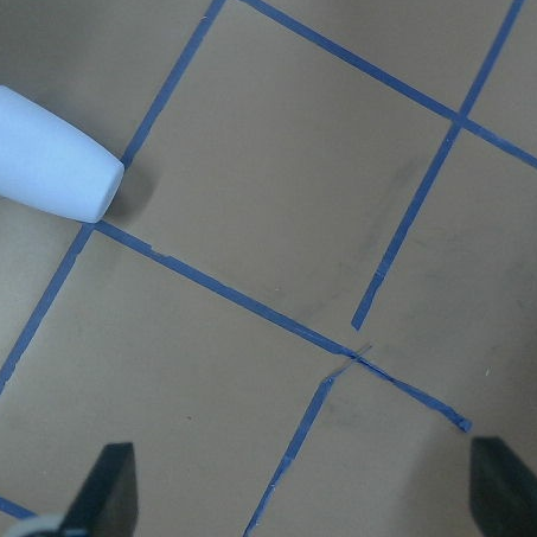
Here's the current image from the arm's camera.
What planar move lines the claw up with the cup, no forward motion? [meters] left by 0.19 metres, up by 0.11 metres
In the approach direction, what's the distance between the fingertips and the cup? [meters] roughly 0.24 metres
